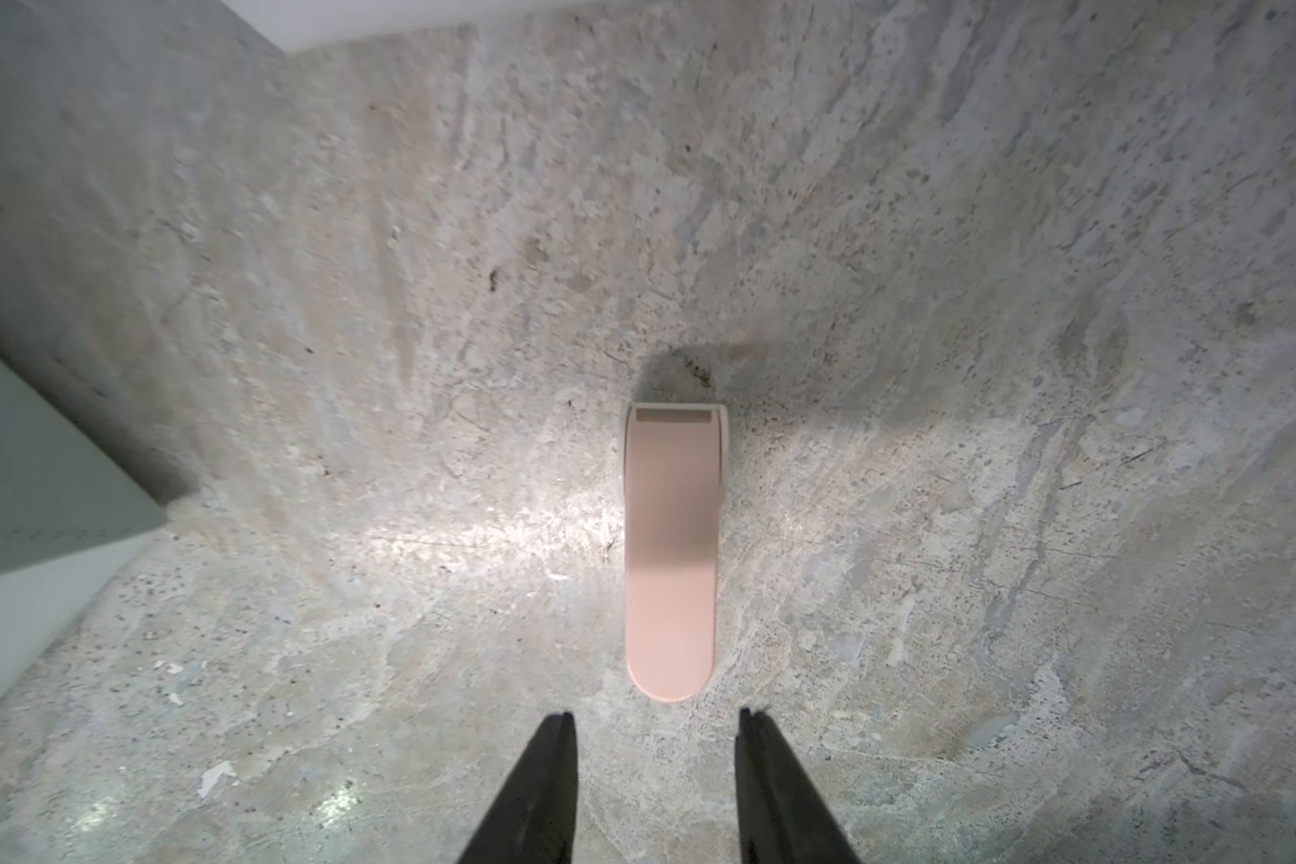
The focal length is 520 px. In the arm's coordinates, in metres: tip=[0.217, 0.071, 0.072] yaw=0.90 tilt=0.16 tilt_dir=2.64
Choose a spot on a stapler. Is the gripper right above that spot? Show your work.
Stapler: at (670, 551)
Spot straight below the gripper: (653, 629)
Offset right in the image ~ 0.004 m
Offset up in the image ~ 0.019 m
Image right, in the arm's axes = (cos(yaw), sin(yaw)) = (cos(0.90), sin(0.90)) = (0.622, 0.783)
Image up, in the arm's axes = (-sin(yaw), cos(yaw)) = (-0.783, 0.622)
Move = offset right * image right + offset up * image up = 0.004 * (0.622, 0.783) + 0.019 * (-0.783, 0.622) = (-0.012, 0.015) m
Goal = tip + move = (0.217, 0.071) + (-0.012, 0.015) = (0.205, 0.086) m
Distance to move = sqrt((-0.012)**2 + 0.015**2) = 0.019 m
Lined up (within 0.02 m)? 0.019 < 0.02, so yes
